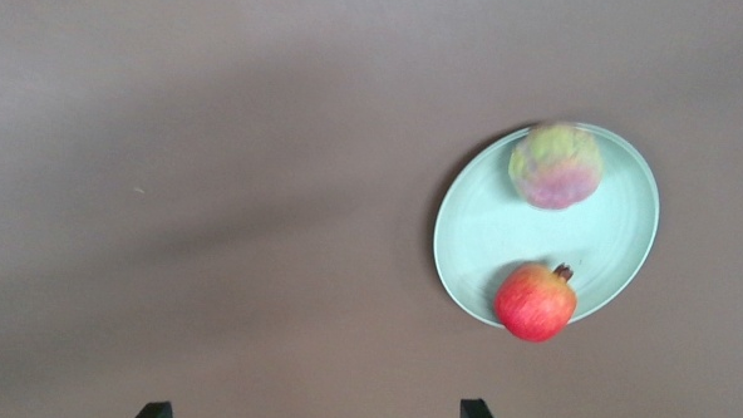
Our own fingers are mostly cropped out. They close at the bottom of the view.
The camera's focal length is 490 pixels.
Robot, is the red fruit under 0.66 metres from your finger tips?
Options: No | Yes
Yes
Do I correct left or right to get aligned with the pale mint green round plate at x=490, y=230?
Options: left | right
right
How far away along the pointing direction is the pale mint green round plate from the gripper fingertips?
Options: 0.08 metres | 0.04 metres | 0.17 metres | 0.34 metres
0.34 metres
